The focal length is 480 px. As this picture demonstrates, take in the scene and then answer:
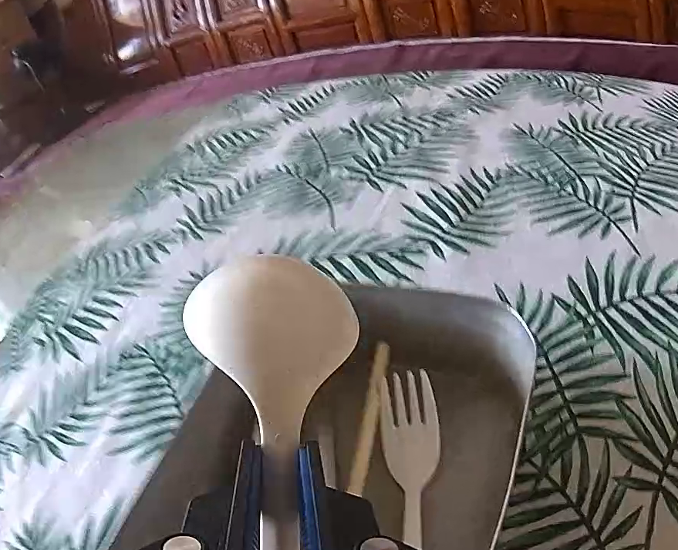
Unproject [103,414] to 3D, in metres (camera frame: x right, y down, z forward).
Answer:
(-0.142, 0.083, 0.253)

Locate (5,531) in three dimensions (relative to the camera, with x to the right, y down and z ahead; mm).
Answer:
(-195, 147, 198)

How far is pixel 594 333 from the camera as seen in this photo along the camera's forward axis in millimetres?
216

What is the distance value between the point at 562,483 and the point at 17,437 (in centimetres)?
32.5

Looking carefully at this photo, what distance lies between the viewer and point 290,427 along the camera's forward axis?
11.7 cm

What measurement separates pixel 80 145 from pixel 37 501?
729mm

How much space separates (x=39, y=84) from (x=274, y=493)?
5.898ft

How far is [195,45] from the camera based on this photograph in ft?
4.41

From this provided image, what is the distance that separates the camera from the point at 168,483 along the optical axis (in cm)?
15.7

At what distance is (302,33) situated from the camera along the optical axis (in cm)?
119.9

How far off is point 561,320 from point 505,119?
24.5 centimetres

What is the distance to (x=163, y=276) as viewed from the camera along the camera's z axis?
346mm

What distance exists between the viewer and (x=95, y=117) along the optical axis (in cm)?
143.8

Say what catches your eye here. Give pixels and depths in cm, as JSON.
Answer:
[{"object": "white serving spoon", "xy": [271, 322], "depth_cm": 13.1}, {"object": "chopstick", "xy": [371, 414], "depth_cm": 19.4}, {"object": "metal tray", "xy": [481, 345], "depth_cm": 18.6}, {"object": "white fork", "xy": [409, 437], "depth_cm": 18.9}]

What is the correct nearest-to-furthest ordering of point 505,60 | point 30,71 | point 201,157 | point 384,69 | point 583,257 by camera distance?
point 583,257, point 201,157, point 505,60, point 384,69, point 30,71

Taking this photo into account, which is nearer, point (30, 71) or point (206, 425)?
point (206, 425)

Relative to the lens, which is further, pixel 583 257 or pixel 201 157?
pixel 201 157

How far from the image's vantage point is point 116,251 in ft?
1.31
